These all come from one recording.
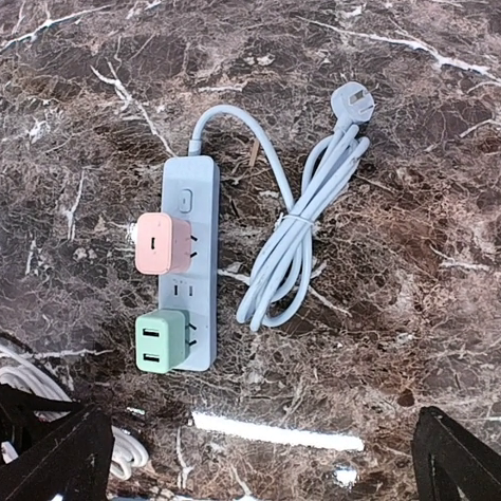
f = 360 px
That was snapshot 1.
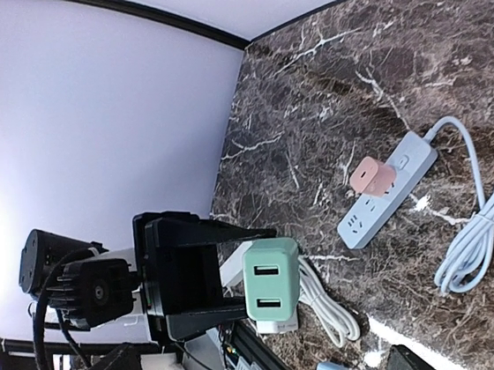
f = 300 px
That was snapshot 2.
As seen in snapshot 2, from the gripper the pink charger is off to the right.
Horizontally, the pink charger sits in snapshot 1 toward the left.
